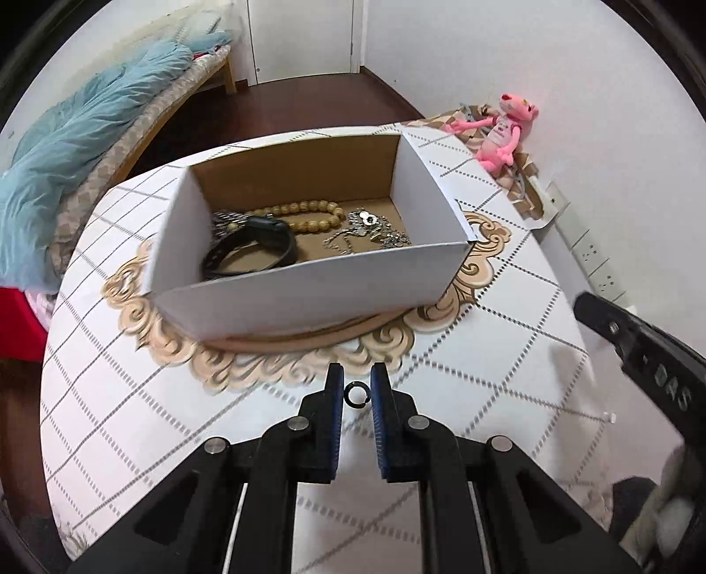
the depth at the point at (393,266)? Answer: ~5.4 inches.
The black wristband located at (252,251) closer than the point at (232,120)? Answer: Yep.
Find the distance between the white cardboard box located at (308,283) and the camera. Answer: ~5.3 inches.
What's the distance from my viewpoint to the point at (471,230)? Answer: ~5.4 inches.
